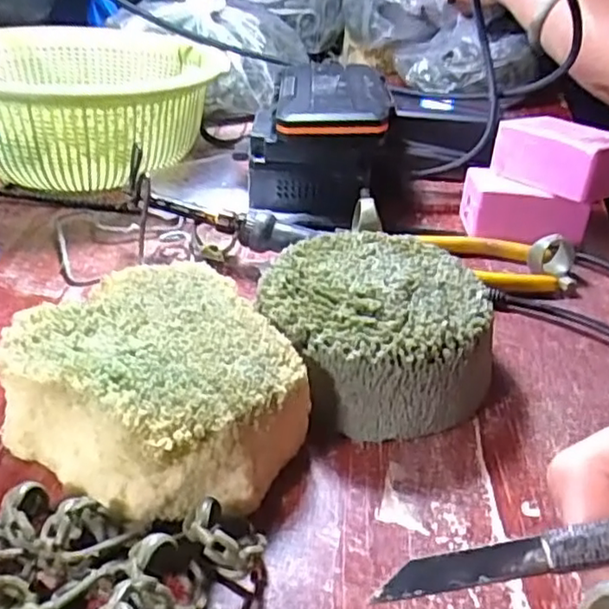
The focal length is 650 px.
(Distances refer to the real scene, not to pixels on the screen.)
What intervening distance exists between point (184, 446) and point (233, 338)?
52mm

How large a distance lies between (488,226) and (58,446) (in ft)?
0.91

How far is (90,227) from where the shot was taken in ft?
1.31

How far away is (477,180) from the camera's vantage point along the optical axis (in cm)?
41.4

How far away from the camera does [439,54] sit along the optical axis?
62.1cm

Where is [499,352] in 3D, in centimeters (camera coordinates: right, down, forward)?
(9.6, 2.4, 31.8)

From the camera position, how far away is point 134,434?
216 mm

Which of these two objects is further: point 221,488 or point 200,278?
point 200,278

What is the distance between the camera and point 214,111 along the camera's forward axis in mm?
548

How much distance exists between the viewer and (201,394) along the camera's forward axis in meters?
0.23

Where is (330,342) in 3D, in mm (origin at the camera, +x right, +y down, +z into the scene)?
(10, 15, 254)

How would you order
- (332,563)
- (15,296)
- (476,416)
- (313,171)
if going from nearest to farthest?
(332,563) → (476,416) → (15,296) → (313,171)

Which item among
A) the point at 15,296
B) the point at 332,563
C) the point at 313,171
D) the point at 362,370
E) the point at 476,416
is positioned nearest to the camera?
the point at 332,563

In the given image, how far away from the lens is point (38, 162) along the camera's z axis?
1.305 feet

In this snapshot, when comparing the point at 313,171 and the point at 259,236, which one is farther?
the point at 313,171

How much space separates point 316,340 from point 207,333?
0.04 metres

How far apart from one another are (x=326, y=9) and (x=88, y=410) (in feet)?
1.98

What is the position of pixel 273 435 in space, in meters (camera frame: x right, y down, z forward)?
(-0.011, 0.048, 0.235)

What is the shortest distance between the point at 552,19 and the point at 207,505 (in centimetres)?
49.2

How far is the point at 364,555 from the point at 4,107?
314 mm

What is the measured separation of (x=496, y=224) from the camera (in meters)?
0.40

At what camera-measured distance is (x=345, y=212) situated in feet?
1.41
